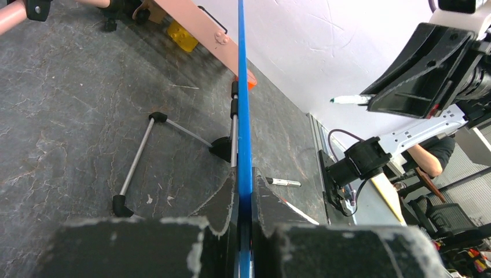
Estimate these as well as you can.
[request] How far must I push the gripper forward so the fingertips line up with the marker at <275, 182>?
[reply] 14.8 cm.
[request] how much left or right till im lined up with the marker at <275, 182>
[reply] Right by 4.9 cm.
